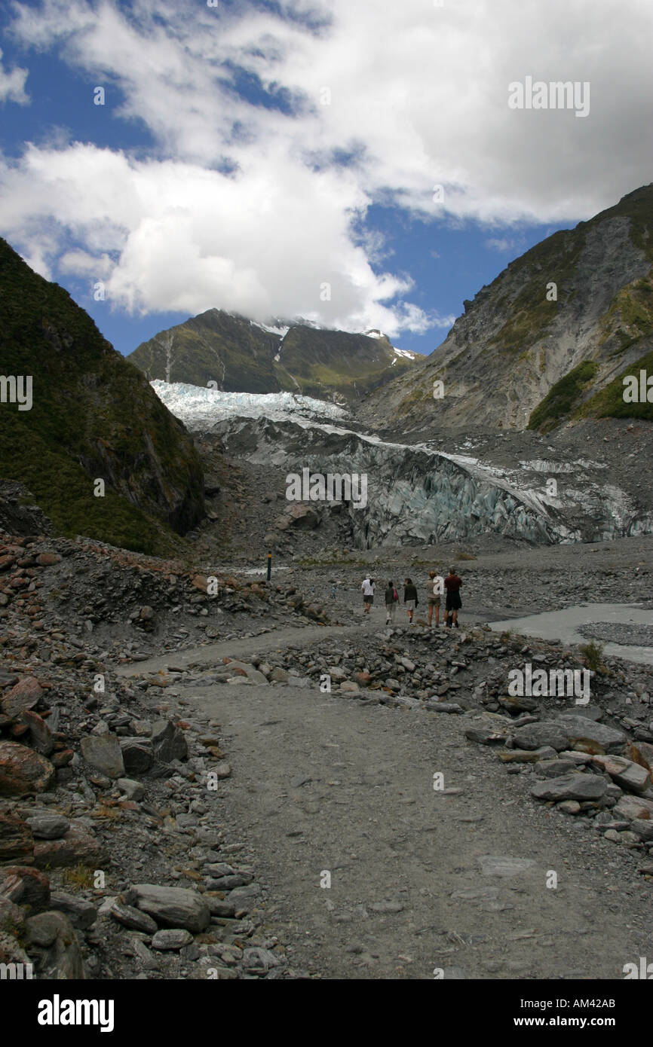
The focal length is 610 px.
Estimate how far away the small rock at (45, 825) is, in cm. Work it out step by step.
Opposite edges: (27, 823), (70, 823)
True size ≈ 35.7 cm
Size in pixels = 70 − 27 = 43 px
Depth = focal length × true size ÷ size in pixels = 610 × 35.7 ÷ 43 = 506.4 cm
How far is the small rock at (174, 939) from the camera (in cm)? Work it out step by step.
Opposite edges: (151, 940), (193, 940)
True size ≈ 30.3 cm
Size in pixels = 193 − 151 = 42 px
Depth = focal length × true size ÷ size in pixels = 610 × 30.3 ÷ 42 = 440.1 cm
